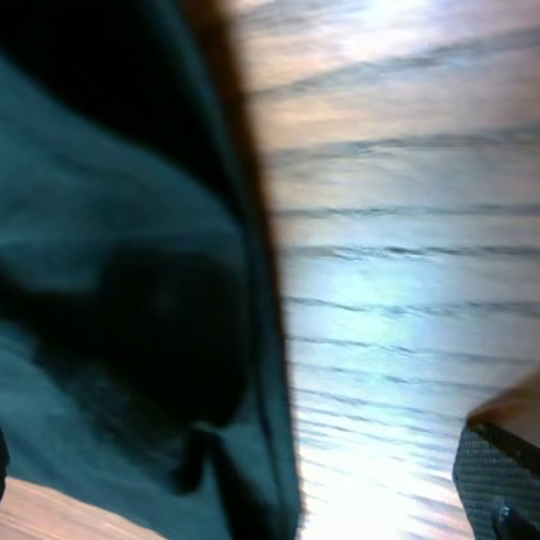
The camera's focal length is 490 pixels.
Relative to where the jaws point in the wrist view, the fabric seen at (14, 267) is 19 mm up.
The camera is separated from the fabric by 124 mm.
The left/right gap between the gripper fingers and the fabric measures 56 mm to the left.
